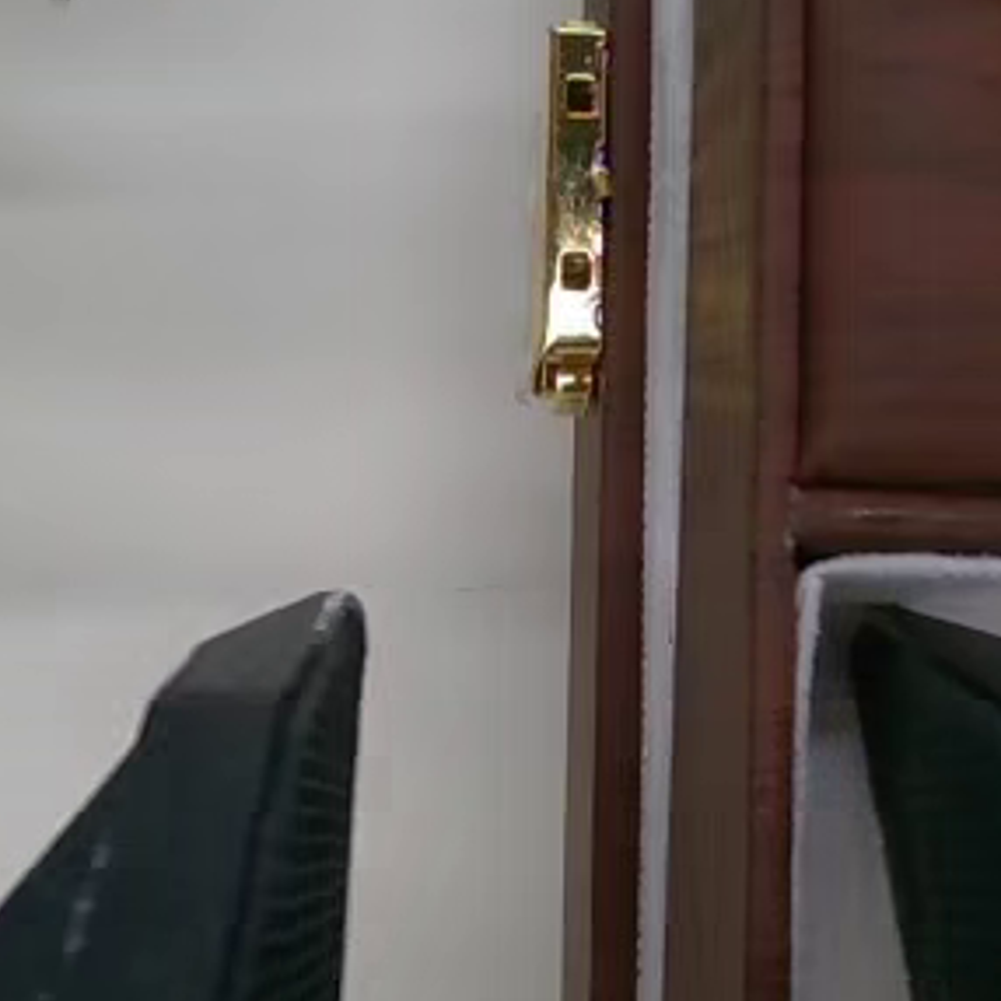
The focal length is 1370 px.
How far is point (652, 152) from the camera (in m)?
0.105
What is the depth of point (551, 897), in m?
0.163
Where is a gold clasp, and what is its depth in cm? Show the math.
Location: (568, 285)
Edges: (564, 411), (581, 23)
Apparent size = √((581 − 564)² + (411 − 23)²) = 388 px
Actual size ≈ 3.2 cm
Distance = focal length × actual size / apparent size = 1370 × 3.2 / 388 = 11.3 cm
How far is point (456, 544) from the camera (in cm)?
17.3
